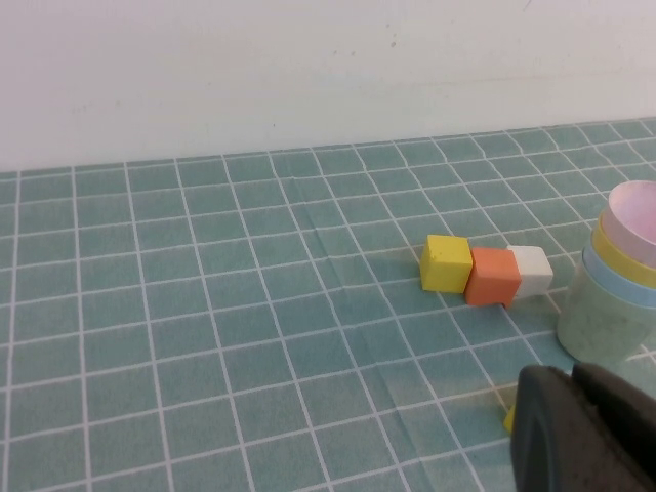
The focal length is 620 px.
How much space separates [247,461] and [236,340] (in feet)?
0.33

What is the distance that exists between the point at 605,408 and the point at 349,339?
0.40 metres

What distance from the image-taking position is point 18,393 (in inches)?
16.84

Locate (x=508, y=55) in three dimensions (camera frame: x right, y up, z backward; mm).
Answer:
(200, 220, -698)

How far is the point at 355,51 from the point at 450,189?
6.79 inches

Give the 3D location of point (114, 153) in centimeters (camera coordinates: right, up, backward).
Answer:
(-21.3, 9.9, -62.2)

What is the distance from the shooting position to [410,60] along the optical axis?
0.66m

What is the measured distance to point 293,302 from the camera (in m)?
0.51

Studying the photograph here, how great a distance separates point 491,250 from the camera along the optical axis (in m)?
0.53

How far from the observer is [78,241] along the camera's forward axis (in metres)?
0.54

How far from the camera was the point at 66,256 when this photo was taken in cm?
52.6

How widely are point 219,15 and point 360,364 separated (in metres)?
0.34

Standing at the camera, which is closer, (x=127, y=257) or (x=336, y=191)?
(x=127, y=257)

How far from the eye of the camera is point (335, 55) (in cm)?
62.9

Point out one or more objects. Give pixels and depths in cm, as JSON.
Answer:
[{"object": "white block", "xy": [532, 271], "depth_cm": 52.9}]

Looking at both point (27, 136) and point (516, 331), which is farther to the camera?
point (27, 136)

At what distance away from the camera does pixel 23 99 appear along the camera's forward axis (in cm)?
56.1
